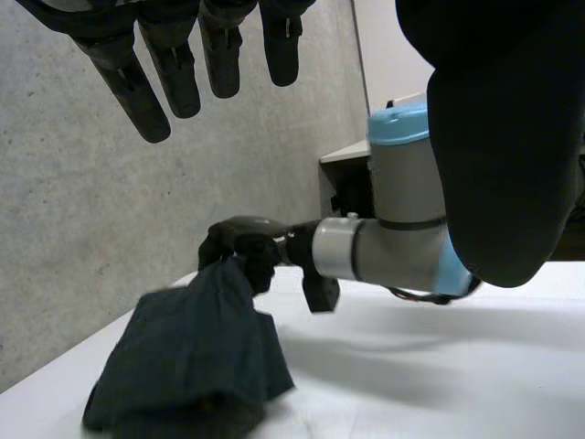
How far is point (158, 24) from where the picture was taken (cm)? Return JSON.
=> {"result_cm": 13.8}
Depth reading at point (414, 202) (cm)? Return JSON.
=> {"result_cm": 31.2}
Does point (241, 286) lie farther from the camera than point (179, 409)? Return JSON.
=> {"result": true}
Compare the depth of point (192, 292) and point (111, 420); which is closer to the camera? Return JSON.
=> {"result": "point (111, 420)"}
